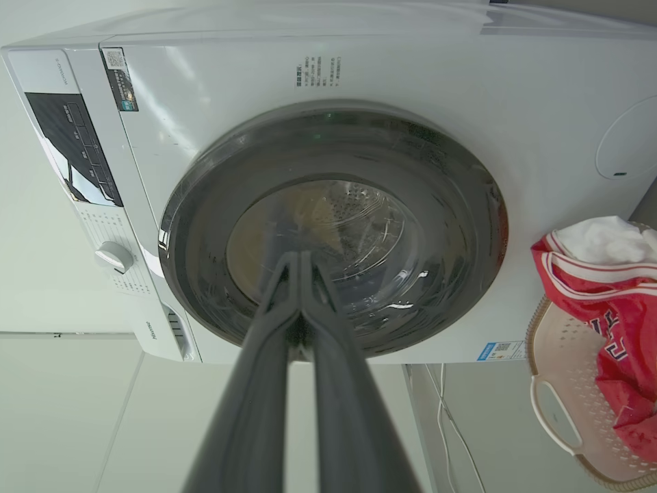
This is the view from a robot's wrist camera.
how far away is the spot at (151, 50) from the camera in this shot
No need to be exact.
0.32 m
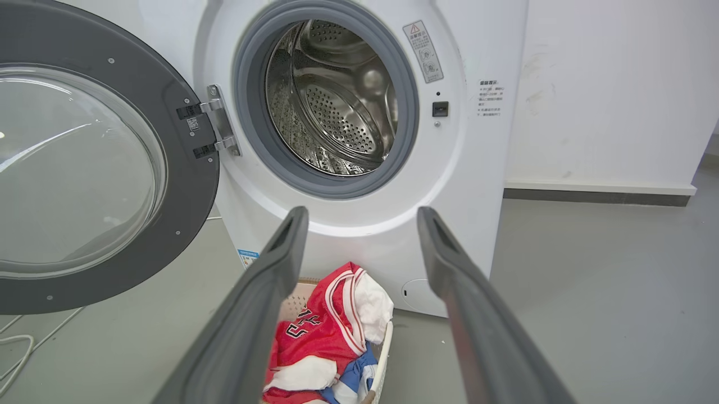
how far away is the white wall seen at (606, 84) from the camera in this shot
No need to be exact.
0.78 m
